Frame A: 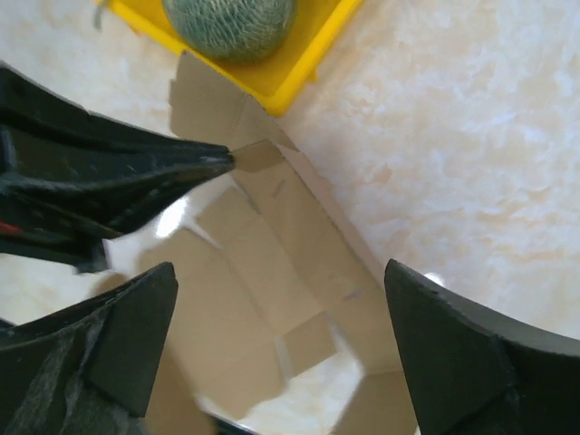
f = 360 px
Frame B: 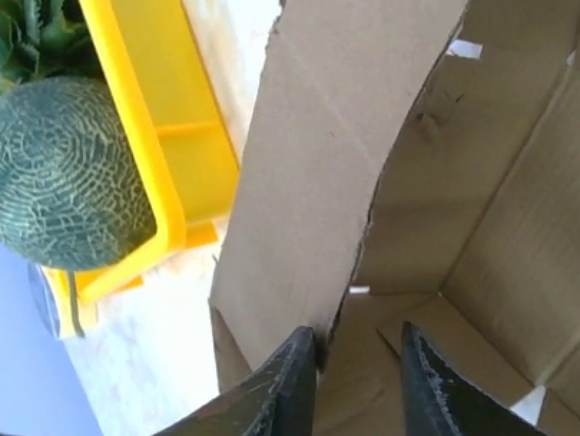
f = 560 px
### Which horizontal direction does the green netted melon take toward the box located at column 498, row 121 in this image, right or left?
Right.

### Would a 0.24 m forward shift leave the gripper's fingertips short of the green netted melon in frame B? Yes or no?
No.

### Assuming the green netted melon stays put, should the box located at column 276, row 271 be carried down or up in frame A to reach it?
Up.

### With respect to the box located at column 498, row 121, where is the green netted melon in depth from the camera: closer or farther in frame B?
Farther.

